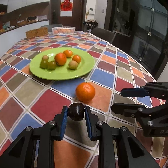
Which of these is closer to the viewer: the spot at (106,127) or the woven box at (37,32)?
spot at (106,127)
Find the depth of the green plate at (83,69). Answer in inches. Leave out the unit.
8.7
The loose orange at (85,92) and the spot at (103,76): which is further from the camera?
spot at (103,76)
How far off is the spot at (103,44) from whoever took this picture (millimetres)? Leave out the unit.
551
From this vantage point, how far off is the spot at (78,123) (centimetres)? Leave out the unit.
13.1
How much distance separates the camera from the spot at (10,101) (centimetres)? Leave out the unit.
12.9
